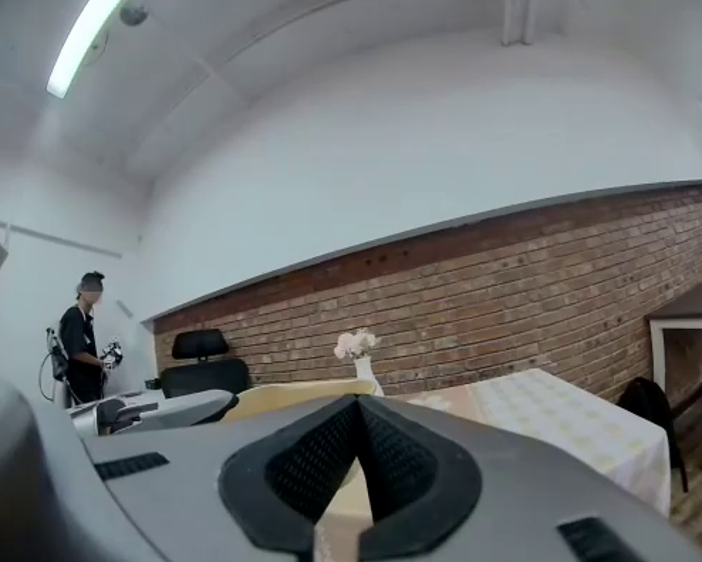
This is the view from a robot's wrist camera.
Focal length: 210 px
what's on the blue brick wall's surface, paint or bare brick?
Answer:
The brick wall isn't blue, it's bare reddish-brown brick.
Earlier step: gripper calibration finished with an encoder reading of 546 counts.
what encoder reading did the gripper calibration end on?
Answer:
It ended on 546 counts.
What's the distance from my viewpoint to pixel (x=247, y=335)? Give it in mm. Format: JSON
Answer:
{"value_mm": 1326}
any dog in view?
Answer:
No, no dog visible.
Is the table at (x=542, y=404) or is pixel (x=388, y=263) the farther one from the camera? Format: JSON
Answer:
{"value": "pixel (x=388, y=263)"}
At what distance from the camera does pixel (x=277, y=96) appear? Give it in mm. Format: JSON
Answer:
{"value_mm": 1486}
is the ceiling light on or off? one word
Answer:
On
